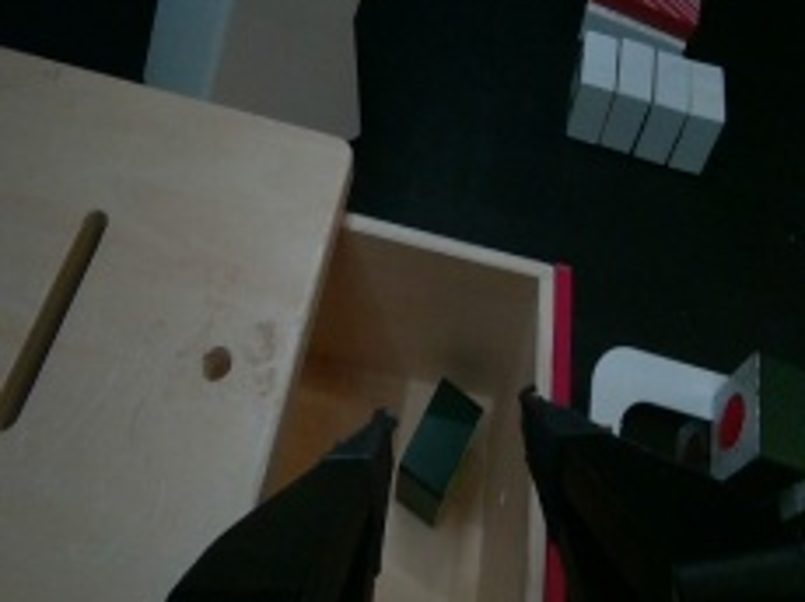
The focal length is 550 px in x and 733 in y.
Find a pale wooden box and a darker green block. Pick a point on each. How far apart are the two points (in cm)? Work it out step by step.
Pale wooden box: pixel (176, 278), depth ~ 16.7 cm
Darker green block: pixel (435, 453), depth ~ 22.3 cm
Gap in the image plane ~ 9.2 cm
Depth gap = 22.3 - 16.7 = 5.6 cm
Total distance = sqrt(gap in the image plane**2 + depth gap**2) = sqrt(9.2**2 + 5.6**2) = 10.8 cm
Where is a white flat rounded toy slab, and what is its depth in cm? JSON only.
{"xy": [635, 383], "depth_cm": 25.7}
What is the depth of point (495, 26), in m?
0.388
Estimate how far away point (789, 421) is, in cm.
21.4
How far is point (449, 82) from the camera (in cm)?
36.5
